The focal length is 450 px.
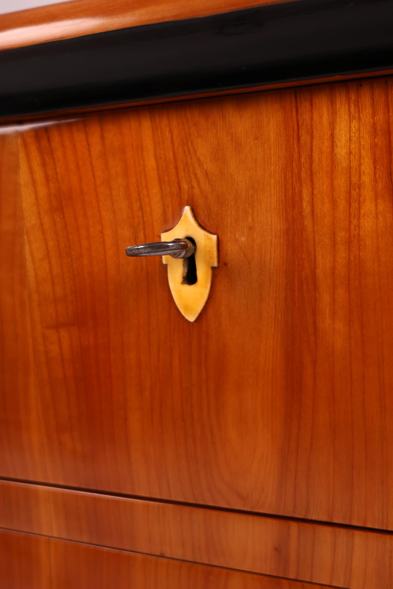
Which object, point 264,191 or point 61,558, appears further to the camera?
point 61,558

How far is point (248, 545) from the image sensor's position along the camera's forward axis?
26 centimetres

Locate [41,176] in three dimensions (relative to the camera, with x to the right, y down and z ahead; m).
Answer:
(-0.10, -0.07, 0.28)

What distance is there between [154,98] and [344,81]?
97 millimetres

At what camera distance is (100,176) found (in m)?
0.27

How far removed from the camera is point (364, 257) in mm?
229

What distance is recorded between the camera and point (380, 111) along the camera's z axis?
220mm

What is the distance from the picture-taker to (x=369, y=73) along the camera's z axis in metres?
0.21

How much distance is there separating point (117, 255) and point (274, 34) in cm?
14

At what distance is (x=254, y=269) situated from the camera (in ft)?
0.81

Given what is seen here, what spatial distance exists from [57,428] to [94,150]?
18 centimetres

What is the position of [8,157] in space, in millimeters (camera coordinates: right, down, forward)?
(-121, -88, 289)

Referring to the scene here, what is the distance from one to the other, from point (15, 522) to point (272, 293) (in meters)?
0.24

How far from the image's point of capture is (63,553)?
30 centimetres

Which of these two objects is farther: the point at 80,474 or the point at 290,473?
the point at 80,474

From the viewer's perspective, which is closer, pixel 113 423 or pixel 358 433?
pixel 358 433

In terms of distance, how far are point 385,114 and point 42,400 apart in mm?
263

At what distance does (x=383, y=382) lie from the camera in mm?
231

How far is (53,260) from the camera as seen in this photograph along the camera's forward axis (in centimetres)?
29

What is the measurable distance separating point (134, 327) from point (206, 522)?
4.9 inches

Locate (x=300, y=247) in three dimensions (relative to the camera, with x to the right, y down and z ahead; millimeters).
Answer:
(55, -25, 238)
